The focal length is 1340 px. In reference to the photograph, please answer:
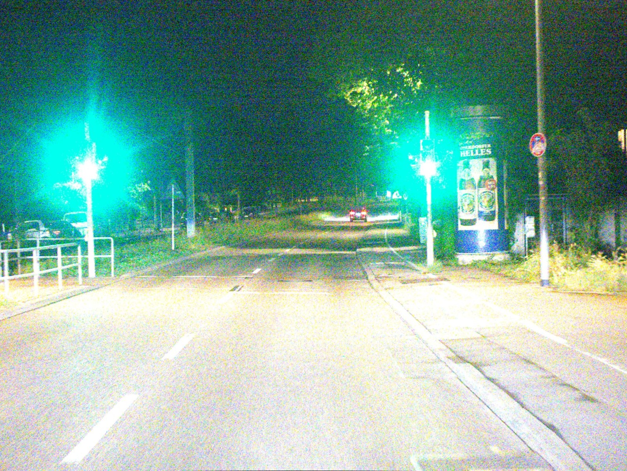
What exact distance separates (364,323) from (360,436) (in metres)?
9.97

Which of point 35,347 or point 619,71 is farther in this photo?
point 619,71

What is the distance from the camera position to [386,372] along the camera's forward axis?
13524mm

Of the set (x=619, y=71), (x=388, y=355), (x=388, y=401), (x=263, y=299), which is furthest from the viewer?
(x=619, y=71)

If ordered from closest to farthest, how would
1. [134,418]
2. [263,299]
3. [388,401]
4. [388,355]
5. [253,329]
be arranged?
[134,418]
[388,401]
[388,355]
[253,329]
[263,299]

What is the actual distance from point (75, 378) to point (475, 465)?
5.42 metres

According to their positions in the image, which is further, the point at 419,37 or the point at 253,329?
the point at 419,37

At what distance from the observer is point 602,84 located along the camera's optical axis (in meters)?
54.6

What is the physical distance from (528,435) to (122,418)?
119 inches

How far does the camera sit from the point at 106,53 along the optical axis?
219 ft

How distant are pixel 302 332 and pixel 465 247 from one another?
22816 mm

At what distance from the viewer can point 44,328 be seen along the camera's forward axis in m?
18.2

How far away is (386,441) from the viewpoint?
365 inches

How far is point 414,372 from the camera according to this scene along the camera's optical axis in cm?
1349

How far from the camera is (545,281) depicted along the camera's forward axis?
2634cm

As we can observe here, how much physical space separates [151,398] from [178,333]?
635 centimetres

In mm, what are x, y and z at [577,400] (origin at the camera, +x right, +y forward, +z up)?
(2035, 10401, -1261)

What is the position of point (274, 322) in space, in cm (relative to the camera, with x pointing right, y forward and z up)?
(-56, 1925, -124)

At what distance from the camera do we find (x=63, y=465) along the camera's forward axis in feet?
27.0

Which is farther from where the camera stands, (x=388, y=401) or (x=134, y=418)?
(x=388, y=401)

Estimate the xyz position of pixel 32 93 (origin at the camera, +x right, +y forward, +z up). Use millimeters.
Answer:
(-13496, 64249, 6768)

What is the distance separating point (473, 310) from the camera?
2031 centimetres

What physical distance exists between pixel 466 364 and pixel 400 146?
4675 centimetres
